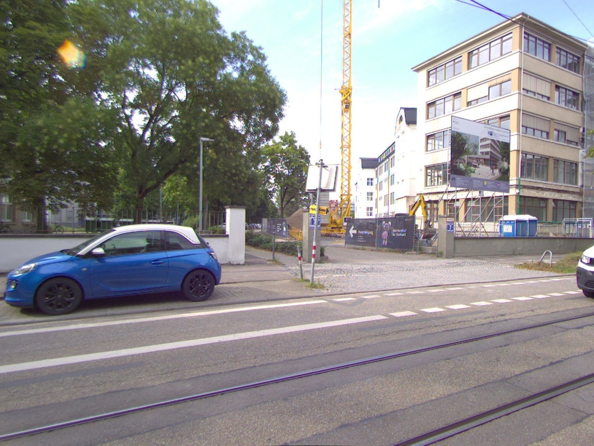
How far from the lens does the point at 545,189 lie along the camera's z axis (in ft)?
122

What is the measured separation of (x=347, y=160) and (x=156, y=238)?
3754 centimetres

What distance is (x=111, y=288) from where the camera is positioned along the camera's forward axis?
6.63m

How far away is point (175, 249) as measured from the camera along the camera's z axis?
7.26 meters

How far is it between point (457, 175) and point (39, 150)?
1956 cm

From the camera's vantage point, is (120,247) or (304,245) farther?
(304,245)

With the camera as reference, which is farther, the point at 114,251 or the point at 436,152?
the point at 436,152

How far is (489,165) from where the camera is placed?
1984 centimetres

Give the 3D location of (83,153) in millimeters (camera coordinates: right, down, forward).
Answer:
(-8893, -2788, 15711)

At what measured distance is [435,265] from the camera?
1375 centimetres

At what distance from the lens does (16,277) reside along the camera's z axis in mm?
6102

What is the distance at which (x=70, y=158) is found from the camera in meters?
15.6

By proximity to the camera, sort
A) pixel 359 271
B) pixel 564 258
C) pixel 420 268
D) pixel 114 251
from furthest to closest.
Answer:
pixel 564 258
pixel 420 268
pixel 359 271
pixel 114 251

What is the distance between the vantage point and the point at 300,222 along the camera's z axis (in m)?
14.1

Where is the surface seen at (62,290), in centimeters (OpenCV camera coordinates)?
(-395, 110, 636)

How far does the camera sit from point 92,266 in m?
6.53

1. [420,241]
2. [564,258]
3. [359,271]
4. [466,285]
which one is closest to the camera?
[466,285]

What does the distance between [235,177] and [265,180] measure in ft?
78.9

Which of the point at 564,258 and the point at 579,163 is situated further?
the point at 579,163

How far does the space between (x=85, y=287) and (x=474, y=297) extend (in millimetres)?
7556

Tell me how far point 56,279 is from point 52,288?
0.47ft

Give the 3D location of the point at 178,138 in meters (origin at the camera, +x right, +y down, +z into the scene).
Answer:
(-5.27, -3.63, 16.56)

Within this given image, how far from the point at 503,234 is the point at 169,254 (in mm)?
18505
